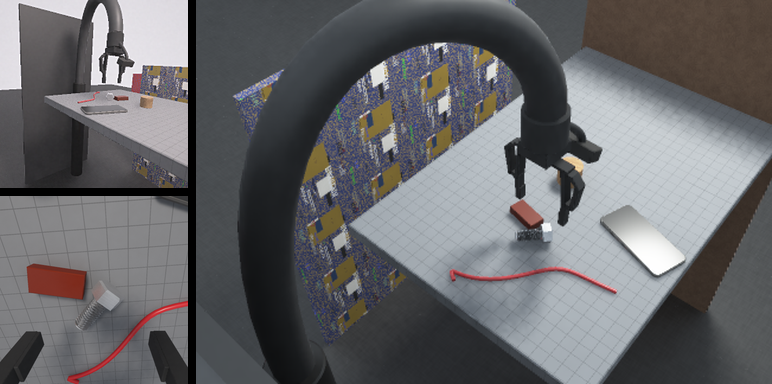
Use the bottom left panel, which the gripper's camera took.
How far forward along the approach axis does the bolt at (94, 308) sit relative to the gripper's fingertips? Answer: approximately 51 millimetres
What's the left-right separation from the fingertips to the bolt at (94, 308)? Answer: 6 millimetres to the left
